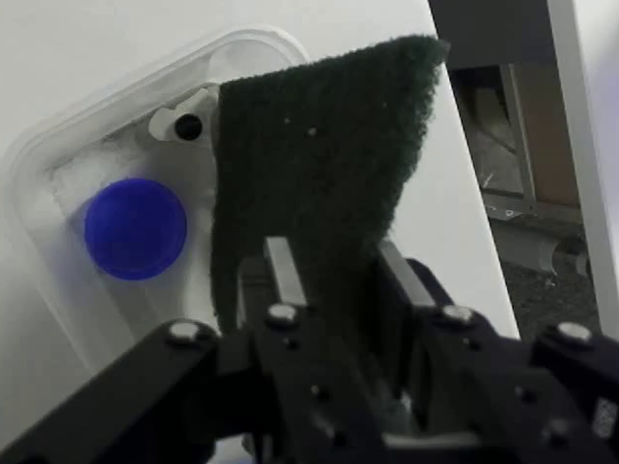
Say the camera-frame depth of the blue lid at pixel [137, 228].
0.263 metres
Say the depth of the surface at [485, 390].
0.106 metres
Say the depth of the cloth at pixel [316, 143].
0.171 metres
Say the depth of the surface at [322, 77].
0.165 metres
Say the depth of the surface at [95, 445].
0.093 metres
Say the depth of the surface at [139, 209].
0.263 metres
